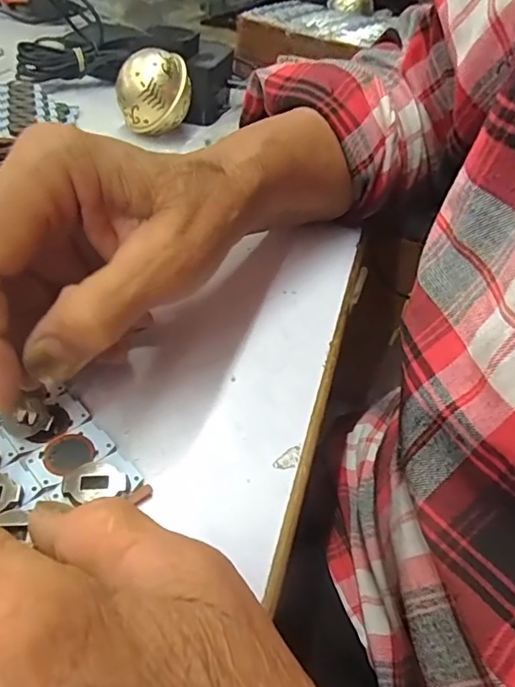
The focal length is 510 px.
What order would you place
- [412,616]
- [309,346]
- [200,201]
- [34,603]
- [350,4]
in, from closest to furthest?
[34,603]
[200,201]
[412,616]
[309,346]
[350,4]

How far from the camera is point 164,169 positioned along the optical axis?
7.12 inches

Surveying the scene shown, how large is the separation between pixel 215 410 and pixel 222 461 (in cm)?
2.6

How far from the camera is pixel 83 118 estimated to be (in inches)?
16.49

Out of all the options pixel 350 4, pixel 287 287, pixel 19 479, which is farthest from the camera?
pixel 350 4

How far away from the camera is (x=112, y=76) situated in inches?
18.93

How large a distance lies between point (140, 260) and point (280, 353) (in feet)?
0.306

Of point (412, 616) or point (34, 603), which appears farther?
point (412, 616)

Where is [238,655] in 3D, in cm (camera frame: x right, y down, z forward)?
(-0.4, 6.5, 9.9)

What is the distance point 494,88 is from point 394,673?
272mm

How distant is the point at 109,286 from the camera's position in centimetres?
16.3

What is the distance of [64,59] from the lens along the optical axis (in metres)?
0.451

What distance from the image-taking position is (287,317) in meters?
0.261

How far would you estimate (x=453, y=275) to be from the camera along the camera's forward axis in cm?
23.2

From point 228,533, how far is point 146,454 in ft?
0.141

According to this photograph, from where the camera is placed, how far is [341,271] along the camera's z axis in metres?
0.300

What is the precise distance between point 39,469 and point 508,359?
173 mm

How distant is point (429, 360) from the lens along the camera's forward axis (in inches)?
8.93

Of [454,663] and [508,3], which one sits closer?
[454,663]

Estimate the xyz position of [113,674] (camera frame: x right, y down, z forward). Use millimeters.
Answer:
(-26, 61, 86)

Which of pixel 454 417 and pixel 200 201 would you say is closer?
pixel 200 201

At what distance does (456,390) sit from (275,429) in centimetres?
7.4

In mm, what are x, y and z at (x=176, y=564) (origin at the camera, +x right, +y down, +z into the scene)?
(-20, 54, 118)
